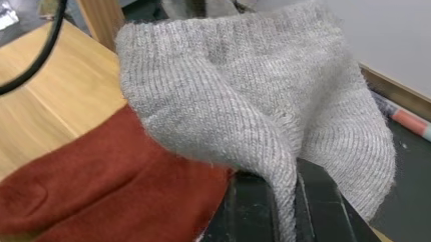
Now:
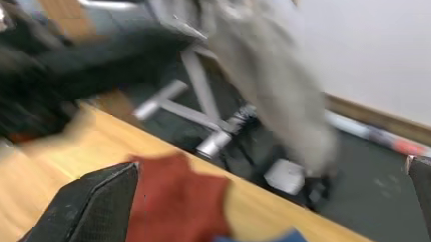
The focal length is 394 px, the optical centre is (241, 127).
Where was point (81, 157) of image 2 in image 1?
[70, 94]
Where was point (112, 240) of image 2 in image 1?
on the gripper
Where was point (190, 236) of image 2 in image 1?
[193, 210]
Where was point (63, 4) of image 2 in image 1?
out of view
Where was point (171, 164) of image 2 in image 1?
hidden
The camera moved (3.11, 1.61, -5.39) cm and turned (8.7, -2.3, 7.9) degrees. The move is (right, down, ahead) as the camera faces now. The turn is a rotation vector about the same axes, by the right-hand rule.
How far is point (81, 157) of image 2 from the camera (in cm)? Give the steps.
Match in image 1: (70, 94)
Lens distortion: small
With the camera's turn undone = (70, 94) rotated by (-8.7, 2.3, -7.9) degrees = (89, 176)
Shift in y = 176 - 157 = 19 px
Pixels from centre = 176 - 127 = 49 px
Depth = (focal length × move down - pixels from centre × move ahead) / shift = (394 × 1.61 - 49 × (-5.39)) / 19 = (634.34 - (-264.11)) / 19 = 898.45 / 19 = 47.3 cm
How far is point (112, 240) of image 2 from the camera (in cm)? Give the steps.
Match in image 1: it moves with the camera, so can't triangulate
Depth by eye ≈ 8.4 cm
